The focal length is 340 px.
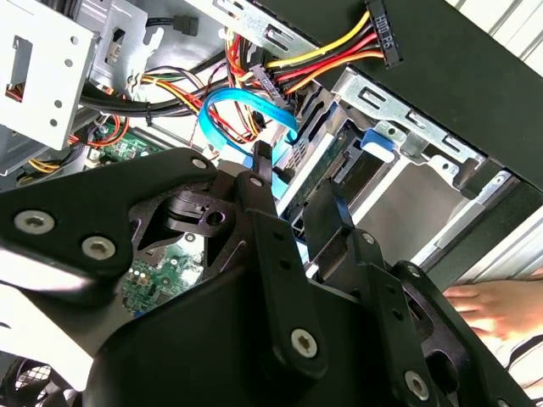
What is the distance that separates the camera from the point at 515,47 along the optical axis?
0.290 m

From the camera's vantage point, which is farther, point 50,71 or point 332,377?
point 50,71

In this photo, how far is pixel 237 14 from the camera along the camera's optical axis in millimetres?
127

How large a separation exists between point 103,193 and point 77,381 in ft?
0.127

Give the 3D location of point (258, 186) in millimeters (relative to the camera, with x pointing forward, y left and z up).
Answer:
(114, 4, 5)

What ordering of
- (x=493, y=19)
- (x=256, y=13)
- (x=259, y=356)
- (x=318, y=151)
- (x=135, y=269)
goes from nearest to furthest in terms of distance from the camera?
(x=259, y=356), (x=256, y=13), (x=318, y=151), (x=493, y=19), (x=135, y=269)

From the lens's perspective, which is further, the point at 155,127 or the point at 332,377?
the point at 155,127

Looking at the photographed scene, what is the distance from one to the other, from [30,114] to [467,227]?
0.222 metres

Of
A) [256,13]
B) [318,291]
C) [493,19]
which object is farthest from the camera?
[493,19]

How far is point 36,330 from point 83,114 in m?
0.241

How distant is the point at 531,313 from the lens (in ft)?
1.262

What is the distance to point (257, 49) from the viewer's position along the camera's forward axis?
0.134m

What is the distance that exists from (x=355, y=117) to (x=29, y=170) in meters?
0.329

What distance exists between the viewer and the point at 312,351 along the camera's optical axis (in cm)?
6.4

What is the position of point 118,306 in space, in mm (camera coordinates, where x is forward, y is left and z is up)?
(68, 31, -21)

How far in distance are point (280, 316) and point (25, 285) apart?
4.8 cm

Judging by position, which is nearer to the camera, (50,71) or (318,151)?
(50,71)

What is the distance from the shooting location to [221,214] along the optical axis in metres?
0.108

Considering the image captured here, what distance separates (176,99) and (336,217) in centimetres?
18.4

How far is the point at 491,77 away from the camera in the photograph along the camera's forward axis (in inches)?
5.29

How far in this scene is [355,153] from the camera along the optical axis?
0.567 feet

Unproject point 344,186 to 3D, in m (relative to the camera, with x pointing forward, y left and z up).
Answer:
(0.181, -0.040, 0.008)

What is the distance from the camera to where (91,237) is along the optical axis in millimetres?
66
